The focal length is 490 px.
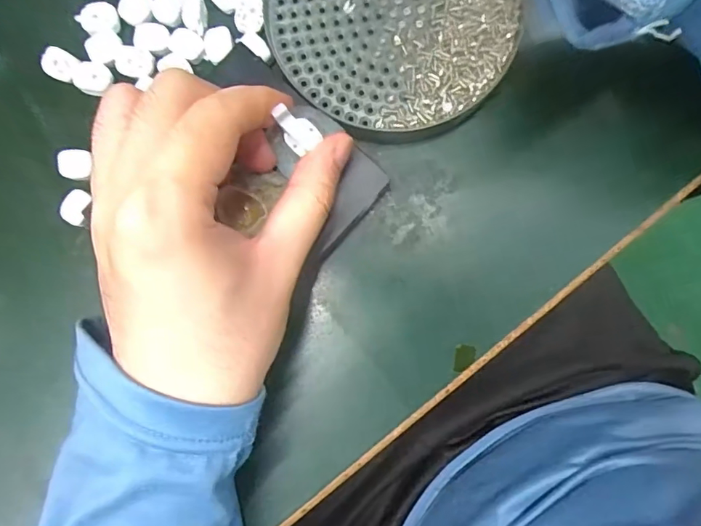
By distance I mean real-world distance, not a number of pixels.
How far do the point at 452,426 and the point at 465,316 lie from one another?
10.6cm

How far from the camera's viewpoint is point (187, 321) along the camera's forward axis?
157 millimetres

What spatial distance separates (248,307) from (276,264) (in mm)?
19

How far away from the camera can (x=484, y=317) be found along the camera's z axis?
34.3 cm

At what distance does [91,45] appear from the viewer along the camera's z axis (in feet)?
0.770

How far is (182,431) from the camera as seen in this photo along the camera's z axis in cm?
16.8

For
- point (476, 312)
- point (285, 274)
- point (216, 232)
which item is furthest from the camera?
point (476, 312)

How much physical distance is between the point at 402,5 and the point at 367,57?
28mm

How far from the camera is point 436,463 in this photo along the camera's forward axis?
1.287 feet

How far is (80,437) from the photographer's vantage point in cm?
18.4

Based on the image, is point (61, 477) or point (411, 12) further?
point (411, 12)

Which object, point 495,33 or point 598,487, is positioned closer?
point 495,33

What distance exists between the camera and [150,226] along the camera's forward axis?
0.138m

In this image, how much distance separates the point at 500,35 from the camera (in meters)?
0.218

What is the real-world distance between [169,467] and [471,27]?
8.46 inches

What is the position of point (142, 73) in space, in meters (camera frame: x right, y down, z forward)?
(-0.098, -0.089, 0.234)

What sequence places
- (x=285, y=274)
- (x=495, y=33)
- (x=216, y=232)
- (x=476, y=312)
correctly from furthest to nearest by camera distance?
(x=476, y=312)
(x=495, y=33)
(x=285, y=274)
(x=216, y=232)

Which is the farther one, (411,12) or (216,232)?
(411,12)

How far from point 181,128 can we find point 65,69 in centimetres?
12.8

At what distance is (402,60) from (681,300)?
1017mm

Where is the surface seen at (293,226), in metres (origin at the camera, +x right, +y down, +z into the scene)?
(-0.021, -0.013, 0.180)

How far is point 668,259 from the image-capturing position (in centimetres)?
98.7

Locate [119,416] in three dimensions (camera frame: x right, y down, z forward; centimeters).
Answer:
(-8.0, 5.3, 17.1)
